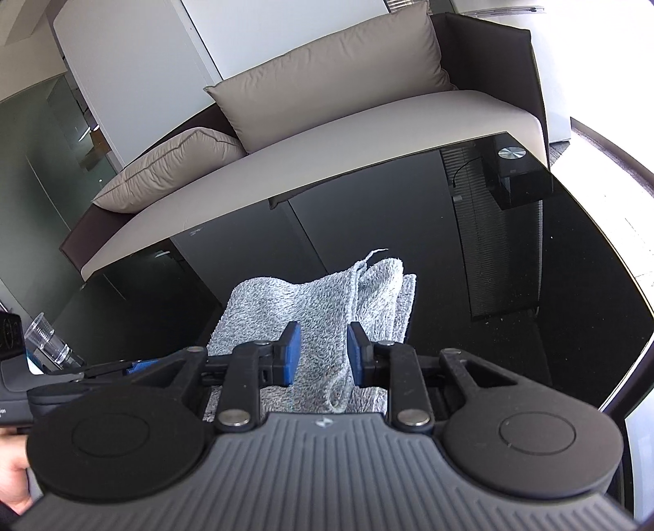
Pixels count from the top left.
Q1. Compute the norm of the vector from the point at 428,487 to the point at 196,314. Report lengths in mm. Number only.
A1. 350

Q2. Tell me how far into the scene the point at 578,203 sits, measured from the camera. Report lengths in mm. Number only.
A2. 210

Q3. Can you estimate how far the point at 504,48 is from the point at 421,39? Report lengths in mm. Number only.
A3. 448

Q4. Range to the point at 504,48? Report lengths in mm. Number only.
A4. 511

